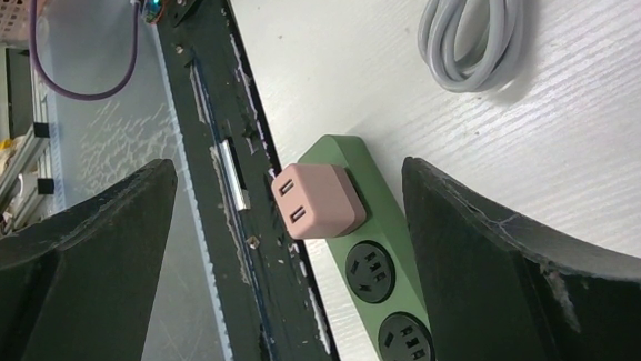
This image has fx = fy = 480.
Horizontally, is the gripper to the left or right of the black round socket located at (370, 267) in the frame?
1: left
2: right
1
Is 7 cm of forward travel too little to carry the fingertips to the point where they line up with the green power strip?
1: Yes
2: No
1
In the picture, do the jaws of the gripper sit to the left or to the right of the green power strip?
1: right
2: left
2
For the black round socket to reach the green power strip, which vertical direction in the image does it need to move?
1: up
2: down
1
